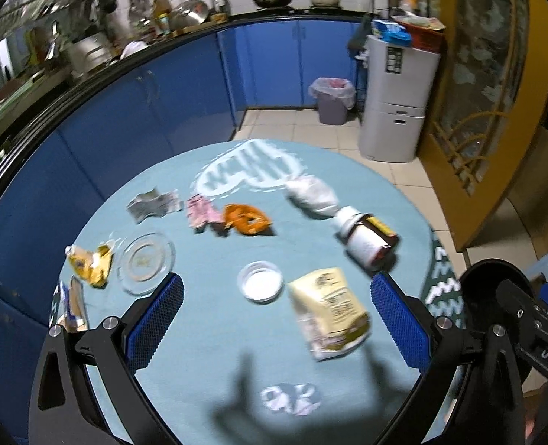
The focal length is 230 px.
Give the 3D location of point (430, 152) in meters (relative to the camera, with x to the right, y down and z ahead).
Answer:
(0.880, -0.383, 1.029)

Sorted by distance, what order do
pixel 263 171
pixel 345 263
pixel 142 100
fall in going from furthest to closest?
pixel 142 100 → pixel 263 171 → pixel 345 263

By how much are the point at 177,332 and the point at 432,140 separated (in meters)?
1.371

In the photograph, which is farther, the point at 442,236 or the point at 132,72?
the point at 442,236

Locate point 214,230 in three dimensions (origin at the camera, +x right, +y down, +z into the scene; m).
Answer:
(-0.071, 0.009, 0.271)

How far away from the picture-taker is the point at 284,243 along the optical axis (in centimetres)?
25.2

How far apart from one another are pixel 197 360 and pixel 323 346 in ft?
0.384

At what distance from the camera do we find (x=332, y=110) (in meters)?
1.378

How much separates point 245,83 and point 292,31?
1.816 feet

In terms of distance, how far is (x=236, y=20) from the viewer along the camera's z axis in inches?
44.87

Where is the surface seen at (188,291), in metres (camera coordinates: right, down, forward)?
(-0.091, 0.074, 0.225)

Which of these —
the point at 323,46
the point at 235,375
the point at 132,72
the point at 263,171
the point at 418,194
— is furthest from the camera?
the point at 323,46

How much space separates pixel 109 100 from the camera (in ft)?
1.456

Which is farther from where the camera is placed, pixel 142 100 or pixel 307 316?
pixel 142 100

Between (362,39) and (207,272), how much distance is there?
156.7cm

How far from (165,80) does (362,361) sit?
37.55 inches

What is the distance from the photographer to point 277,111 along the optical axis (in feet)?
5.413

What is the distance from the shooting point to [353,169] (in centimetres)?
31.6

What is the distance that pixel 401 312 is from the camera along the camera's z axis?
7.6 centimetres

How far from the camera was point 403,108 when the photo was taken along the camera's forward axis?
91.3 cm

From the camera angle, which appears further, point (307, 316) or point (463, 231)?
point (463, 231)

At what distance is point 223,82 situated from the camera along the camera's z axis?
46.79 inches

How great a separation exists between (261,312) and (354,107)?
1.675 metres
